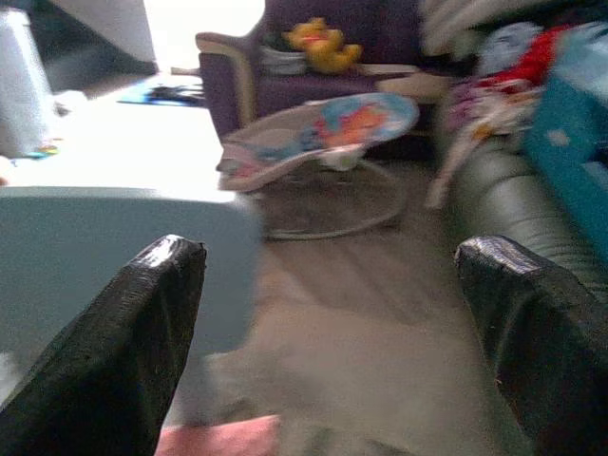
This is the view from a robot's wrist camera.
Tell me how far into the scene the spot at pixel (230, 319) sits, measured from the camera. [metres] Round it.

0.40 m.

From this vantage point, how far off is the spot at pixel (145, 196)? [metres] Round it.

The depth is 0.35 m.

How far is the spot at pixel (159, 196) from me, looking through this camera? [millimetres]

About 351 mm from the camera.

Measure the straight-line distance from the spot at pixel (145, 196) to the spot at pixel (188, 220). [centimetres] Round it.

Around 4 cm.

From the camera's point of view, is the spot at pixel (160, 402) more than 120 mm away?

No

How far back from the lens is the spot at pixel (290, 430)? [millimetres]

807 mm.

